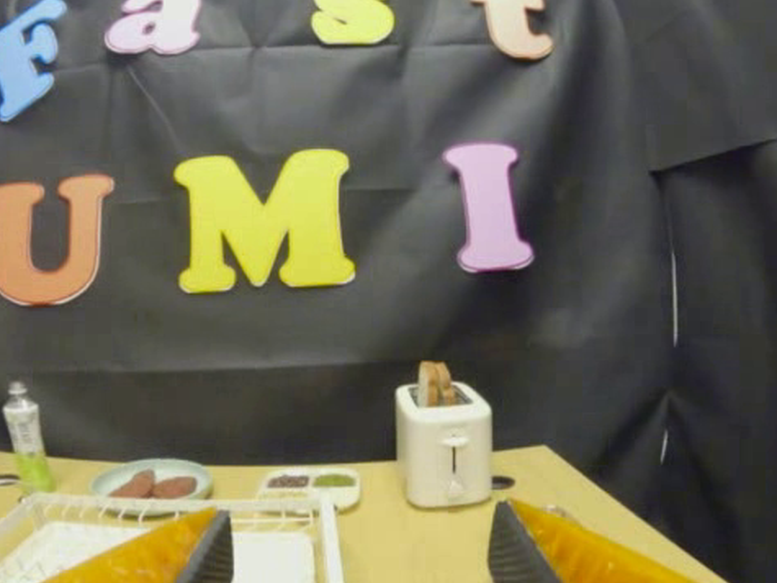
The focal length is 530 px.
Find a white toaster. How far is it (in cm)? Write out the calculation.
Position in the image: (445, 431)
Opposite edges: (397, 447), (492, 442)
Apparent size = √((492 - 397)² + (447 - 442)²) = 95 px
Physical size ≈ 13.2 cm
Distance = focal length × physical size / apparent size = 530 × 13.2 / 95 = 73.6 cm
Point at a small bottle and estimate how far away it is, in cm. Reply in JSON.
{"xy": [23, 415], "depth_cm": 67.6}
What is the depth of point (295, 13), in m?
0.970
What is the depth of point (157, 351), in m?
0.957
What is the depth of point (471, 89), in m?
1.015
